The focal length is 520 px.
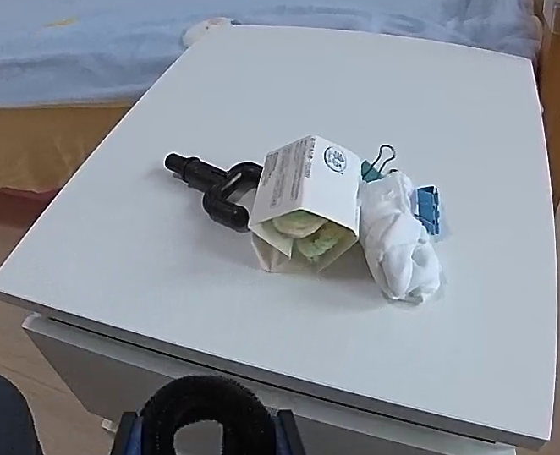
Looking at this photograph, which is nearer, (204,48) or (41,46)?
(204,48)

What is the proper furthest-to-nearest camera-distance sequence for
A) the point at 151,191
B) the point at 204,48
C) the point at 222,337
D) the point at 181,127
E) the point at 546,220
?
the point at 204,48 > the point at 181,127 > the point at 151,191 > the point at 546,220 > the point at 222,337

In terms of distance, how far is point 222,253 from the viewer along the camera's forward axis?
1.019 feet

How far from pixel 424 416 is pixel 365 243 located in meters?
0.09

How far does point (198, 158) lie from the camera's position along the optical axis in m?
0.36

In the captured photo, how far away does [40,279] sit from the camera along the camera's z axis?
308 mm

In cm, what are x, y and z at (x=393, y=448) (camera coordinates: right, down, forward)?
(6.7, 12.2, 27.1)

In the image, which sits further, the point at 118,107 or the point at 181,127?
the point at 118,107

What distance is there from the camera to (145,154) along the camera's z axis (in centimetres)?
39.2

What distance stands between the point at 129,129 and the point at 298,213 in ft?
0.70

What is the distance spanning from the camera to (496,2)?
611 millimetres

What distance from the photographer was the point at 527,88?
42.6 centimetres

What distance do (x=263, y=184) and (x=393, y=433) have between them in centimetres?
15.7

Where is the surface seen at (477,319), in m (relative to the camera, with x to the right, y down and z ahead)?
(0.107, 0.046, 0.263)

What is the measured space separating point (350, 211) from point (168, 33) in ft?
1.74

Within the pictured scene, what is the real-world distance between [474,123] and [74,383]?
1.271 ft

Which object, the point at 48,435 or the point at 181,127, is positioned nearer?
the point at 181,127

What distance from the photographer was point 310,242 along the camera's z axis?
0.28 meters

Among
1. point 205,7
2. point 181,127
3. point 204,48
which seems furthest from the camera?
point 205,7

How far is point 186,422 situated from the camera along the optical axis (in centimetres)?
11.1

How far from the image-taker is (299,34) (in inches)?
20.48

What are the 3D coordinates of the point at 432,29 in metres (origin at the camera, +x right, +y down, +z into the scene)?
(0.185, -0.237, 0.571)

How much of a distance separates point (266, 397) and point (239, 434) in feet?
0.61
